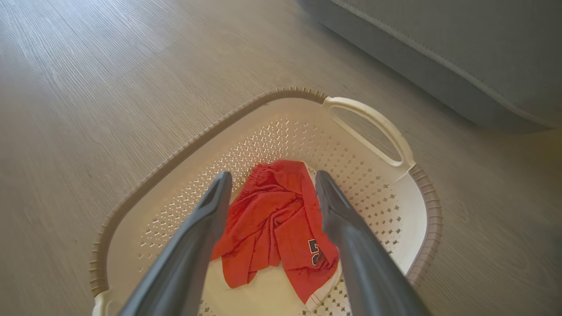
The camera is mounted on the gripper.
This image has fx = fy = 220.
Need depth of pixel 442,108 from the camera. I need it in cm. 43.5 centimetres
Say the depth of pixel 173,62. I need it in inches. 19.8 inches
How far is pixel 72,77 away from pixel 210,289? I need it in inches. 23.0 inches
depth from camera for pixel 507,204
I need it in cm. 35.3 centimetres
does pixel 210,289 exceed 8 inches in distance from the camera Yes
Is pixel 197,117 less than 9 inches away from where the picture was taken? No
